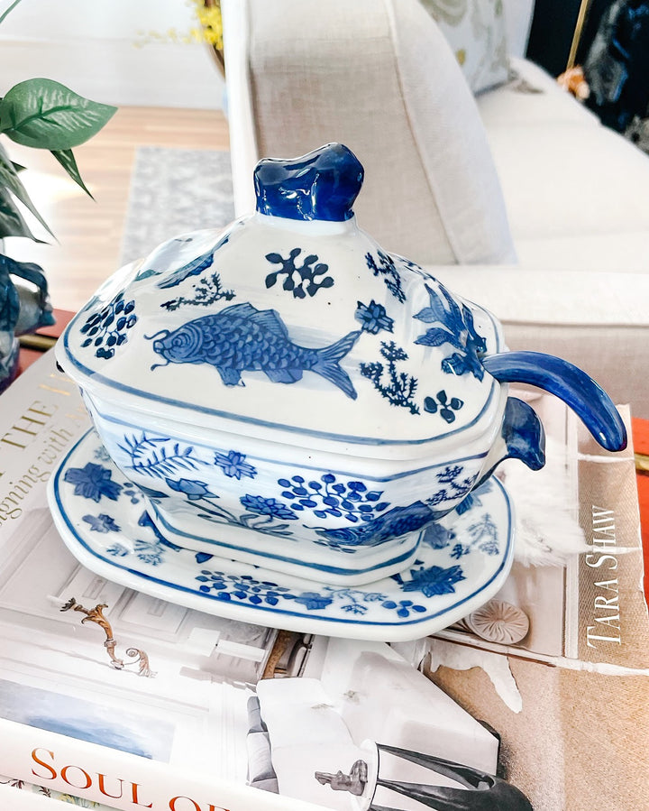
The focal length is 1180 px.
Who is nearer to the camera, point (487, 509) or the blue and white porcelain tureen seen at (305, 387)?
the blue and white porcelain tureen seen at (305, 387)
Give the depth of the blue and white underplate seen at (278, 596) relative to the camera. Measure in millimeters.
I'd say 526 millimeters.
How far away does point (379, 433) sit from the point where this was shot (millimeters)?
That's 472 millimeters.
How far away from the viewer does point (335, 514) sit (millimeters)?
Close to 490 millimeters.
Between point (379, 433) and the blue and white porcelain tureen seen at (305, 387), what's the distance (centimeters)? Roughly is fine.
My estimate is 4 centimeters.
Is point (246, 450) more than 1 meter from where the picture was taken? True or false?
false
